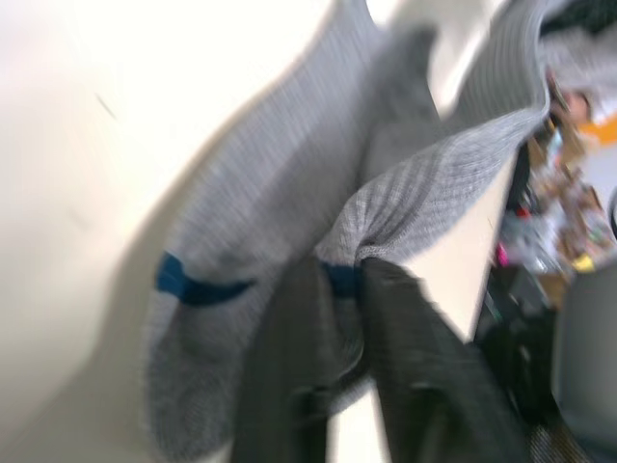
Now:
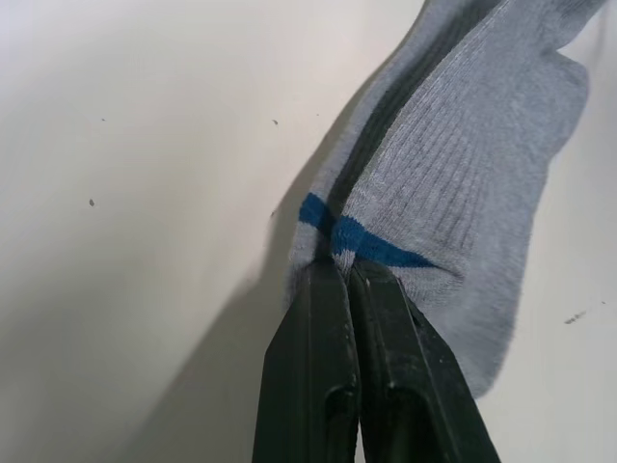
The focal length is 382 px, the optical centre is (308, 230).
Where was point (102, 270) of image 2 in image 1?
out of view
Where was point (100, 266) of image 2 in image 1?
out of view
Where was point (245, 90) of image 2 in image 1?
[110, 70]
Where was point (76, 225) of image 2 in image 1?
out of view
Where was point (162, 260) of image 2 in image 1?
out of view
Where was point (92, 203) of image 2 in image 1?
out of view
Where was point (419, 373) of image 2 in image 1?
on the gripper
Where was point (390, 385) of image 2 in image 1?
on the gripper
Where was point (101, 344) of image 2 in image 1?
out of view
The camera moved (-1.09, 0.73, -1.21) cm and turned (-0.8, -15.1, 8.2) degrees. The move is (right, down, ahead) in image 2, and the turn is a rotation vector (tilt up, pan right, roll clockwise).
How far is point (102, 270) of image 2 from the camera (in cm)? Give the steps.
Match in image 1: out of view, so can't triangulate
Estimated depth ≈ 9.7 cm
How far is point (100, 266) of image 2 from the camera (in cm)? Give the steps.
Match in image 1: out of view, so can't triangulate
Estimated depth ≈ 9.7 cm
